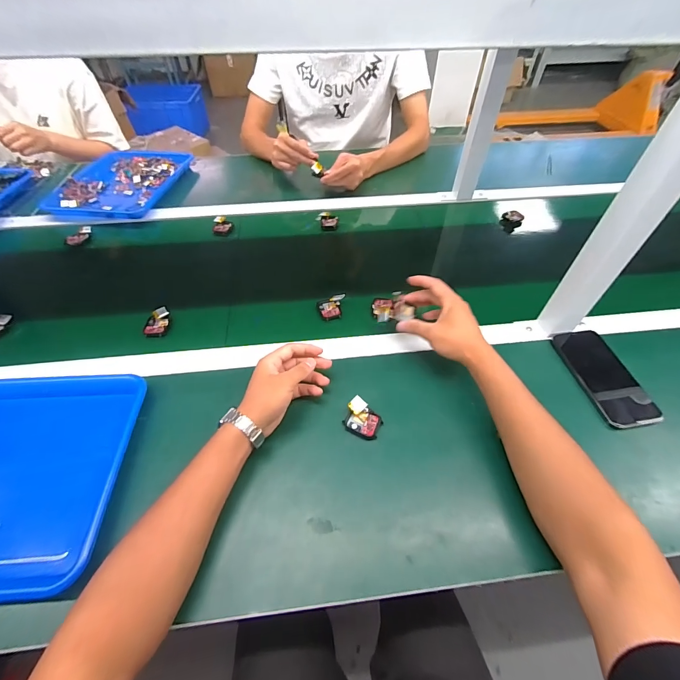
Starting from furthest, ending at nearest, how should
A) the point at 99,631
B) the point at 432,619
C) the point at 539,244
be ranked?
the point at 539,244 > the point at 432,619 > the point at 99,631

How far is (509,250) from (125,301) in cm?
107.2

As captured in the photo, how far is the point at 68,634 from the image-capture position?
0.267 m

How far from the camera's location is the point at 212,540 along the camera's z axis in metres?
0.364

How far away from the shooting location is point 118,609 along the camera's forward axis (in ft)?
0.915

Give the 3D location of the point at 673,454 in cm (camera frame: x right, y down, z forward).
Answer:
(42.4, 14.6, 43.7)

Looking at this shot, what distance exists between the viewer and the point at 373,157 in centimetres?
83.6

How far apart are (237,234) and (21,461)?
20.52 inches

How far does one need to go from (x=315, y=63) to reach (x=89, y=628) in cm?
111.7

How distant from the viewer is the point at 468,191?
0.797 m

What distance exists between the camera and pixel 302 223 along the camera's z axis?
89.3 cm

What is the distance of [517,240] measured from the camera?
781 millimetres

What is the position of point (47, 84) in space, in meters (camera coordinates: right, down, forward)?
(-0.741, -0.648, 0.873)

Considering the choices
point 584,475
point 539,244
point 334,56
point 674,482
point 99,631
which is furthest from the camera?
point 334,56

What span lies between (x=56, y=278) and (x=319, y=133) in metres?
0.837

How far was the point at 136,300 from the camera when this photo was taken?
104.3cm

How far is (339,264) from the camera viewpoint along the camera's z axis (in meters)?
1.268

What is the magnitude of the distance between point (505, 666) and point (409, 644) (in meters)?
0.543

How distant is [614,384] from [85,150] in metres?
1.312

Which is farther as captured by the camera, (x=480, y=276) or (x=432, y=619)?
(x=480, y=276)

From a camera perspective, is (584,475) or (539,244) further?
(539,244)

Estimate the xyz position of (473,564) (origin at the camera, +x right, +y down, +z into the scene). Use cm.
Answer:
(13.9, 23.4, 35.8)
